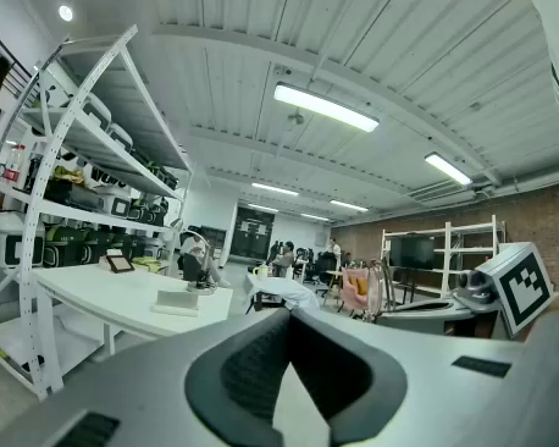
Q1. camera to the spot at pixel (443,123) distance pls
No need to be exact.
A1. 170 centimetres or so.

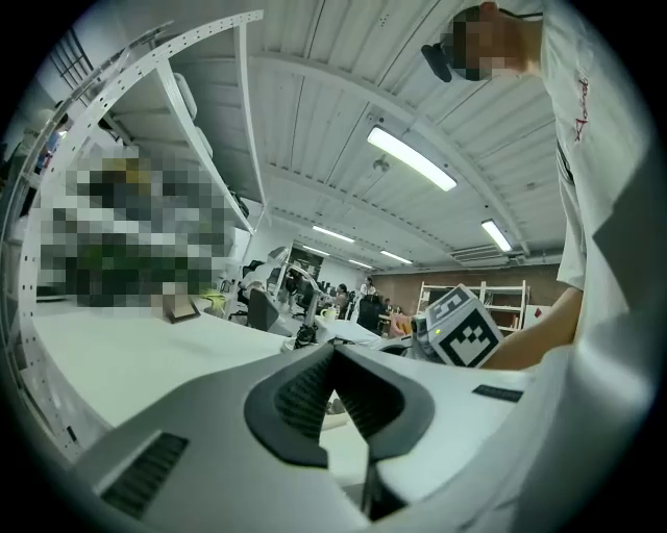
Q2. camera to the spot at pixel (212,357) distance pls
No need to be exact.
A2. 31 centimetres or so.

